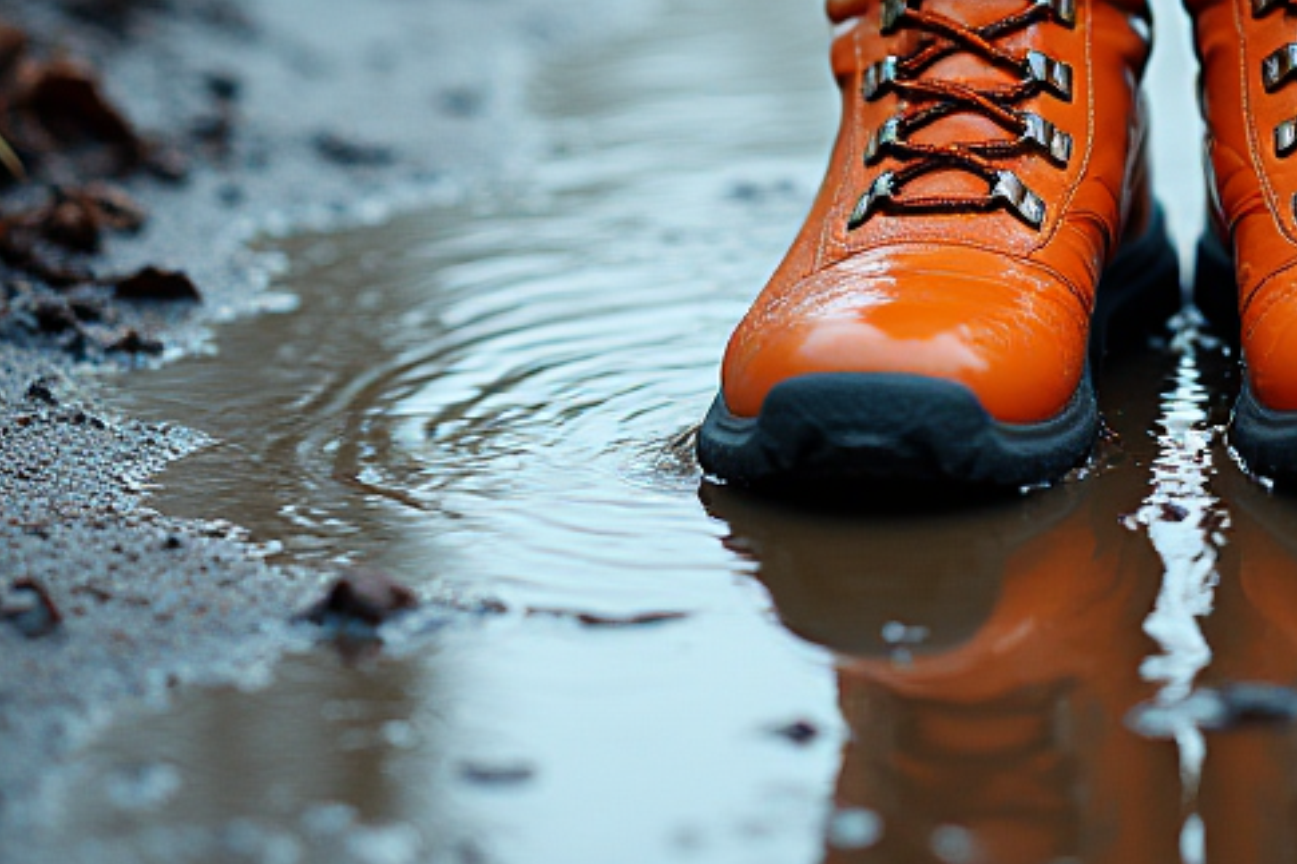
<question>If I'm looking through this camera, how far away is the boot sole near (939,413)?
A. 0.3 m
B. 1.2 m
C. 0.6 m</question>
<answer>B</answer>
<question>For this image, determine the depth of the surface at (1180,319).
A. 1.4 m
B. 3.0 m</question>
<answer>A</answer>
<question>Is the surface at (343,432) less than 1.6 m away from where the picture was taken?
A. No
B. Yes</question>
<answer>B</answer>
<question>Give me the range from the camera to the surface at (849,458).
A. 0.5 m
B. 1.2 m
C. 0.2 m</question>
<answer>B</answer>
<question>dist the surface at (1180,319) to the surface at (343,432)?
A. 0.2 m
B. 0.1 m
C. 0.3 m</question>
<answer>C</answer>
